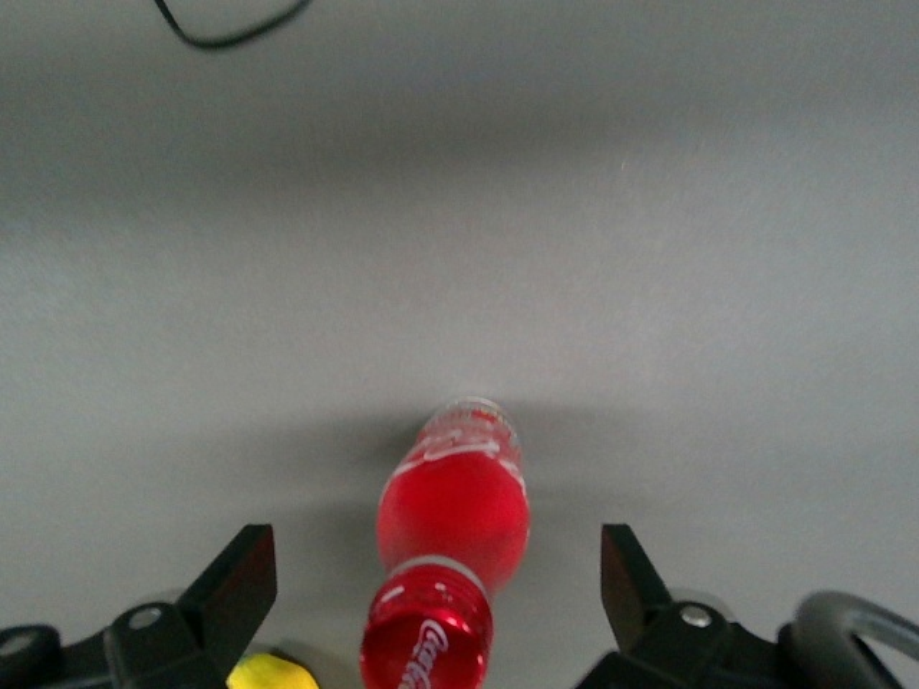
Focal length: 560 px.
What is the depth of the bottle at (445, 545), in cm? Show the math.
Actual span ≈ 4.4 cm
Edge pixels: (378, 537), (522, 555)
Span in the image = √((522 - 378)² + (555 - 537)²) = 145 px
Distance from the camera = focal length × actual span / span in the image = 560 × 4.4 / 145 = 17.0 cm
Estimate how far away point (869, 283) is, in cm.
27.1
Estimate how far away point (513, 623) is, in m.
0.290
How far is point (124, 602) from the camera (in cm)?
29.9
